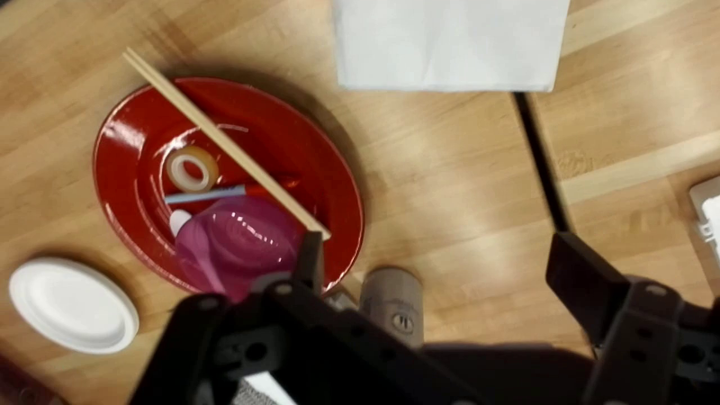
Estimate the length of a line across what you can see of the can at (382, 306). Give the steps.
Real size ≈ 6.2 cm
Endpoints: (359, 306), (423, 306)
Size in pixels = 423 − 359 = 64 px
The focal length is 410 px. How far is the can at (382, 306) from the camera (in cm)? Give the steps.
Distance from the camera = focal length × real size ÷ size in pixels = 410 × 6.2 ÷ 64 = 39.7 cm
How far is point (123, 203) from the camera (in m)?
0.399
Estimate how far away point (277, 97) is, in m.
0.346
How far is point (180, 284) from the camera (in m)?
0.450
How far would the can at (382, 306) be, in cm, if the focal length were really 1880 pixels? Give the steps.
Distance from the camera = focal length × real size ÷ size in pixels = 1880 × 6.2 ÷ 64 = 182.1 cm
